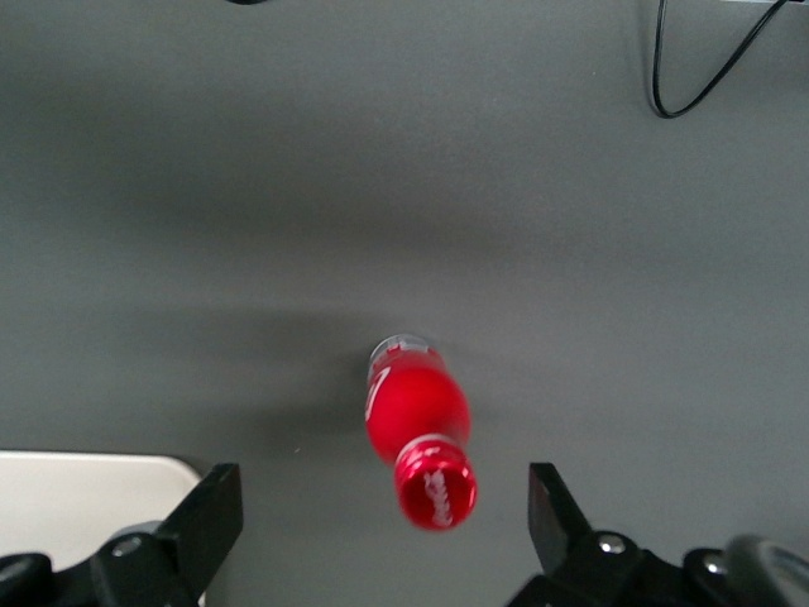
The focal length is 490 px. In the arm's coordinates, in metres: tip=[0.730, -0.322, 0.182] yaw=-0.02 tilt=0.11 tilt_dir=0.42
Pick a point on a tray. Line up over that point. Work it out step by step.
Tray: at (90, 493)
Spot straight below the gripper: (375, 409)
Offset right in the image ≈ -0.195 m
Offset up in the image ≈ -0.087 m
Image right, in the arm's axes = (cos(yaw), sin(yaw)) = (cos(-0.02), sin(-0.02)) = (1.000, -0.020)
Image up, in the arm's axes = (-sin(yaw), cos(yaw)) = (0.020, 1.000)
Move = offset right × image right + offset up × image up = -0.195 × (1.000, -0.020) + (-0.087) × (0.020, 1.000) = (-0.197, -0.083) m
Target = tip + move = (0.730, -0.322) + (-0.197, -0.083) = (0.533, -0.405) m
Distance to move = √((-0.197)² + (-0.083)²) = 0.214 m
Lined up before the move (within 0.02 m)? 0.214 ≥ 0.02, so no
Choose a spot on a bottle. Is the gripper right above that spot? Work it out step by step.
Bottle: at (417, 428)
Spot straight below the gripper: (375, 409)
Offset right in the image ≈ 0.016 m
Offset up in the image ≈ 0.000 m
Image right, in the arm's axes = (cos(yaw), sin(yaw)) = (cos(-0.02), sin(-0.02)) = (1.000, -0.020)
Image up, in the arm's axes = (-sin(yaw), cos(yaw)) = (0.020, 1.000)
Move = offset right × image right + offset up × image up = 0.016 × (1.000, -0.020) + 0.000 × (0.020, 1.000) = (0.016, 0.000) m
Target = tip + move = (0.730, -0.322) + (0.016, 0.000) = (0.746, -0.322) m
Distance to move = √(0.016² + 0.000²) = 0.016 m
Lined up (within 0.02 m)? 0.016 < 0.02, so yes
